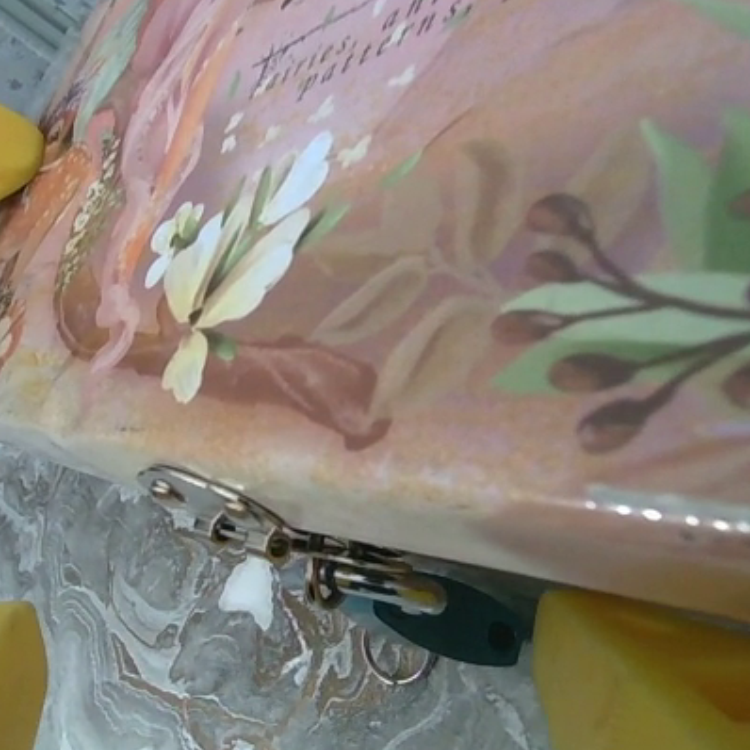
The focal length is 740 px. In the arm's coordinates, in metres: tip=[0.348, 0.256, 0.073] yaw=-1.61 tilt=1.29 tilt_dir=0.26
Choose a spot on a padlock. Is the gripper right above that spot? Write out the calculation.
Padlock: pixel (464, 617)
Spot straight below the gripper: (522, 713)
Error right in the image ≈ 0.009 m (as if seen from straight overhead; perspective puts the point's pixel left of the landing spot)
Error up in the image ≈ 0.006 m
Image right, in the arm's axes = (cos(yaw), sin(yaw)) = (cos(-1.61), sin(-1.61)) = (-0.039, -0.999)
Image up, in the arm's axes = (-sin(yaw), cos(yaw)) = (0.999, -0.039)
Move = error right × image right + error up × image up = 0.009 × (-0.039, -0.999) + 0.006 × (0.999, -0.039) = (0.006, -0.009) m
New position = tip + move = (0.348, 0.256) + (0.006, -0.009) = (0.354, 0.247) m
Length of the move = √(0.006² + (-0.009)²) = 0.011 m
Lined up (within 0.02 m)? 0.011 < 0.02, so yes
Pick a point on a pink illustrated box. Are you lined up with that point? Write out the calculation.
Pink illustrated box: pixel (466, 221)
Spot straight below the gripper: (522, 713)
Error right in the image ≈ 0.050 m (as if seen from straight overhead; perspective puts the point's pixel left of the landing spot)
Error up in the image ≈ 0.012 m
Image right, in the arm's axes = (cos(yaw), sin(yaw)) = (cos(-1.61), sin(-1.61)) = (-0.039, -0.999)
Image up, in the arm's axes = (-sin(yaw), cos(yaw)) = (0.999, -0.039)
Move = error right × image right + error up × image up = 0.050 × (-0.039, -0.999) + 0.012 × (0.999, -0.039) = (0.010, -0.050) m
New position = tip + move = (0.348, 0.256) + (0.010, -0.050) = (0.358, 0.206) m
Length of the move = √(0.010² + (-0.050)²) = 0.051 m
Lined up (within 0.02 m)? 0.051 ≥ 0.02, so no
